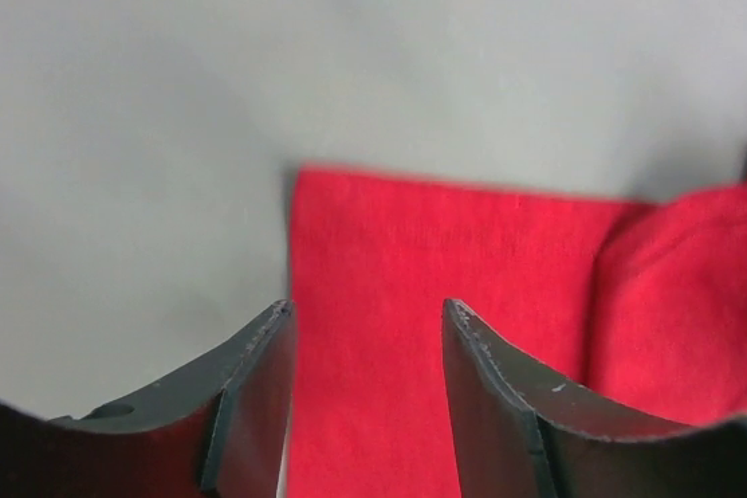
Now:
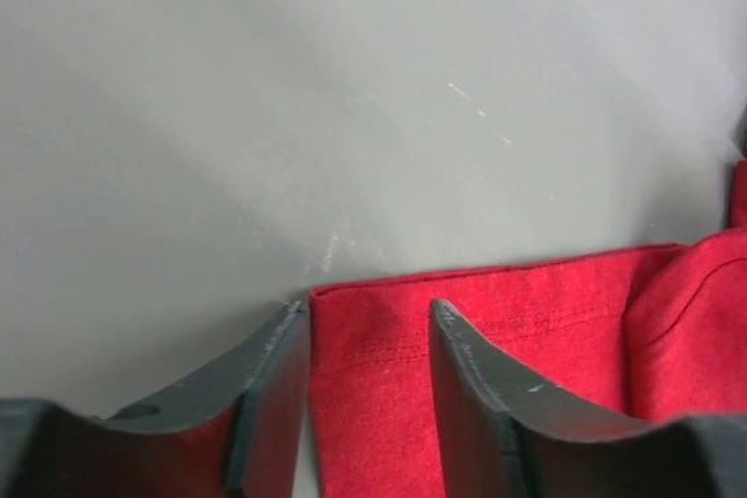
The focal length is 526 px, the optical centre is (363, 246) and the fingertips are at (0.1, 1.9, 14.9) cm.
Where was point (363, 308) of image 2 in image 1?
[343, 197]
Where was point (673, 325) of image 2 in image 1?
[644, 272]
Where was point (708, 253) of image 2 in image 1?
[687, 211]
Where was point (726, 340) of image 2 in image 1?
[701, 299]
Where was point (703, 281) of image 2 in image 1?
[679, 236]
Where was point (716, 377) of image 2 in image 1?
[686, 332]
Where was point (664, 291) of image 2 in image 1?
[637, 238]
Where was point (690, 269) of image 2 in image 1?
[665, 221]
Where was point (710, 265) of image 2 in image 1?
[688, 222]
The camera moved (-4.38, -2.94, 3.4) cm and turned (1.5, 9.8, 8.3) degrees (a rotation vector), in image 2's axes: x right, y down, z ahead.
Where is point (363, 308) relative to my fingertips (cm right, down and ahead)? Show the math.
In image 1: (343, 197)
Lens distortion: small
Corrected for the turn = (343, 197) rotated by (-1.5, -9.8, -8.3) degrees = (246, 220)
Shift in x = 246 − 363 = -117 px
Pixels from centre = 246 − 363 = -117 px
Depth = (focal length × move right − pixels from centre × move ahead) ÷ shift = (526 × (-4.38) − (-117) × 3.4) ÷ (-117) = (-2303.88 − (-397.8)) ÷ (-117) = -1906.08 ÷ (-117) = 16.3 cm
Right of the camera = (x − centre x) × depth ÷ focal length = (363 − 363) × 16.3 ÷ 526 = 0.0 cm
Down from the camera = (y − centre y) × depth ÷ focal length = (308 − 246) × 16.3 ÷ 526 = 1.9 cm
Offset = (right, down, depth) − fingertips = (0.0, 1.9, 16.3) − (0.1, 1.9, 14.9) = (-0.1, 0.0, 1.4) cm
Would closing now pinch that exact spot? maybe
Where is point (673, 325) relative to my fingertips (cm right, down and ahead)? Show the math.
In image 1: (644, 272)
Lens distortion: small
Corrected for the turn = (644, 272) rotated by (-1.5, -9.8, -8.3) degrees = (539, 252)
Shift in x = 539 − 673 = -134 px
Pixels from centre = 539 − 363 = 176 px
Depth = (focal length × move right − pixels from centre × move ahead) ÷ shift = (526 × (-4.38) − 176 × 3.4) ÷ (-134) = (-2303.88 − 598.4) ÷ (-134) = -2902.28 ÷ (-134) = 21.7 cm
Right of the camera ≈ 13.0 cm
Down from the camera ≈ 3.3 cm
Offset = (right, down, depth) − fingertips = (13.0, 3.3, 21.7) − (0.1, 1.9, 14.9) = (12.9, 1.4, 6.8) cm
Would closing now pinch that exact spot? no
